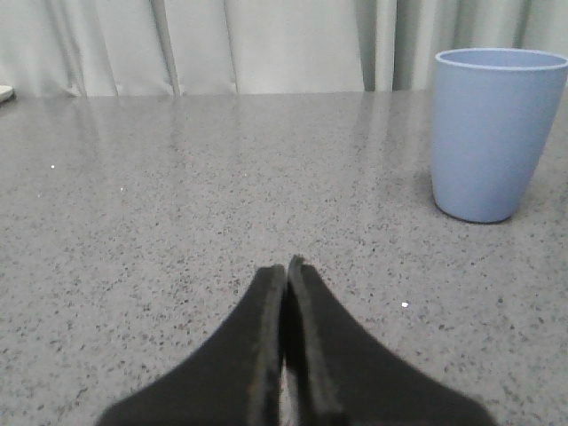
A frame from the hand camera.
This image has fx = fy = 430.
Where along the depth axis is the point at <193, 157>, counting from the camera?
43.1 centimetres
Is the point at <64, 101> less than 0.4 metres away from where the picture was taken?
no
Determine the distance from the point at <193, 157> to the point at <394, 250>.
23.5 centimetres
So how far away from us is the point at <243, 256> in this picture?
27.2 centimetres
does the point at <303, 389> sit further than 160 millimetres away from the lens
no
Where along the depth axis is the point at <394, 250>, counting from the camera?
27.4 centimetres
